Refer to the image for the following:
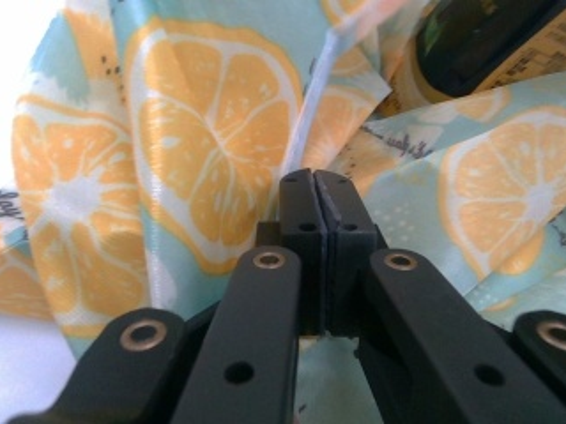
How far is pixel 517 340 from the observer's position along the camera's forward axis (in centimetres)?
5.8

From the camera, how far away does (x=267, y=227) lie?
0.308 feet

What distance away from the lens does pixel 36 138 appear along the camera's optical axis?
0.076m

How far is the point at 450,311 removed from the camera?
60 millimetres

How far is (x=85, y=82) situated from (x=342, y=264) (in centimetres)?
6.8

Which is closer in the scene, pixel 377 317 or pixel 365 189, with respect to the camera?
pixel 377 317

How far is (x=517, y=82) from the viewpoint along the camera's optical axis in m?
0.119

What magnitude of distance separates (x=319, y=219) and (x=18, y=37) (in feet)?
0.464

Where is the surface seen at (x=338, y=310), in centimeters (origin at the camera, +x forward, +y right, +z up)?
(8.5, 1.2, -2.2)

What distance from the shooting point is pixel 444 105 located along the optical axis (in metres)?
0.123

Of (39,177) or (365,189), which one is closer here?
(39,177)

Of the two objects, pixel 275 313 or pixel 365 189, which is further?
pixel 365 189

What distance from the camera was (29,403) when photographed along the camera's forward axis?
0.339 ft

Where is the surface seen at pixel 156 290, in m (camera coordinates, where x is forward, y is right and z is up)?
(0.077, -0.025, -0.016)

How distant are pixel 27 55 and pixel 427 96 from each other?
0.491 ft

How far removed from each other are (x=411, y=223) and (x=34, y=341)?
0.372 feet

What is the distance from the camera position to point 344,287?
0.083 metres
